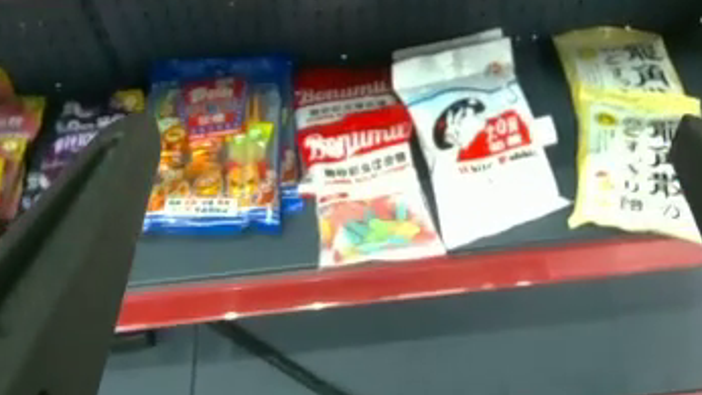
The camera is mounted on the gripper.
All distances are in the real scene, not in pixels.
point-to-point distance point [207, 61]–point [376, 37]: 0.203 metres
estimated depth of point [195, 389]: 1.017 metres
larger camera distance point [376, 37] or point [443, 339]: point [443, 339]
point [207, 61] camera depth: 0.789 metres
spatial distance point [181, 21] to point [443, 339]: 0.603 metres
